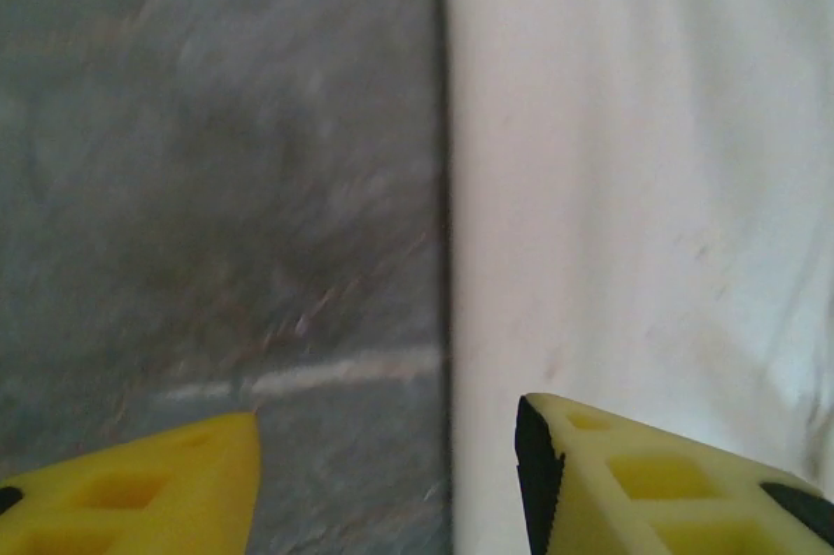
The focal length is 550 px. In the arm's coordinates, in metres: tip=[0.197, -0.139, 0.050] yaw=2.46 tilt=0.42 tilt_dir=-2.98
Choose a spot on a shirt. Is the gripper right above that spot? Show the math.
Shirt: pixel (638, 164)
Going straight down, the gripper lands at: (338, 342)
Offset right in the image ≈ 0.080 m
Offset up in the image ≈ 0.041 m
Image right, in the arm's axes = (cos(yaw), sin(yaw)) = (cos(2.46), sin(2.46)) = (-0.777, 0.630)
Image up, in the arm's axes = (-sin(yaw), cos(yaw)) = (-0.630, -0.777)
Move = offset right × image right + offset up × image up = 0.080 × (-0.777, 0.630) + 0.041 × (-0.630, -0.777) = (-0.088, 0.019) m
Target = tip + move = (0.197, -0.139) + (-0.088, 0.019) = (0.109, -0.120) m
Length of the move = √((-0.088)² + 0.019²) = 0.090 m
Lined up (within 0.02 m)? 0.090 ≥ 0.02, so no
